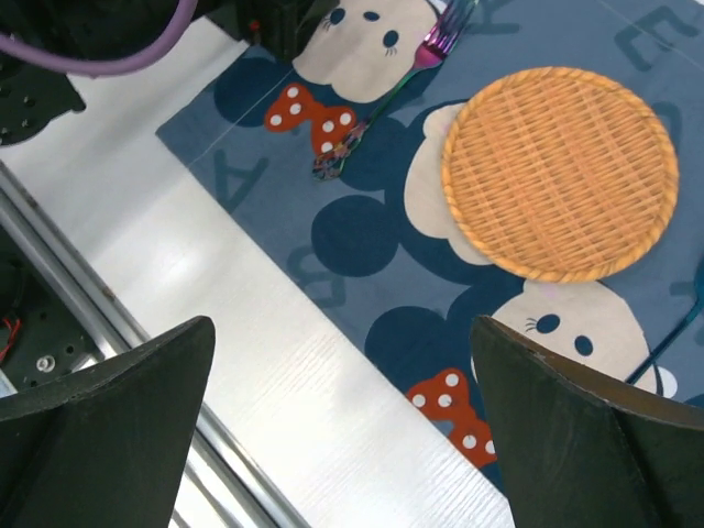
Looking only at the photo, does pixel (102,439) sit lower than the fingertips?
Yes.
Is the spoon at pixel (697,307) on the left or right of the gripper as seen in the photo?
Right.
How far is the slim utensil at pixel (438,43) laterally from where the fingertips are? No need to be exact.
8 cm to the right.
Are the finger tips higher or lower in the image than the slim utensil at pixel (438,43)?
Lower.
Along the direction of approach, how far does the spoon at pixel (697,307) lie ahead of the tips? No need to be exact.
10 cm.
